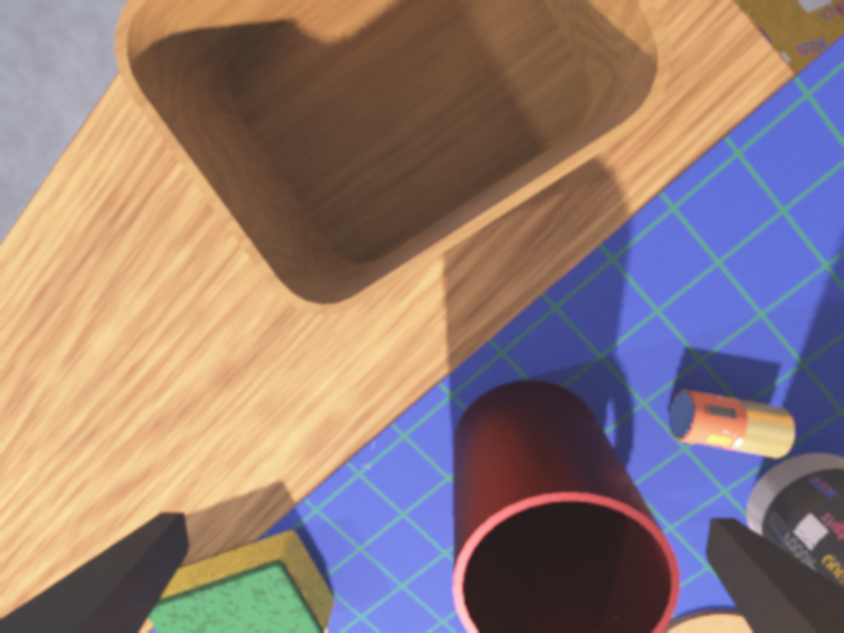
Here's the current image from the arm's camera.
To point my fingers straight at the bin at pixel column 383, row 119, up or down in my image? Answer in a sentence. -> That's a move up.
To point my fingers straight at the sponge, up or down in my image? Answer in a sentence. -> That's a move down.
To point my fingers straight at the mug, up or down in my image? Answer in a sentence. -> That's a move down.
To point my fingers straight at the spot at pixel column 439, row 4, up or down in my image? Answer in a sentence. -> That's a move up.
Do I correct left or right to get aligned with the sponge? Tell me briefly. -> My answer: left.
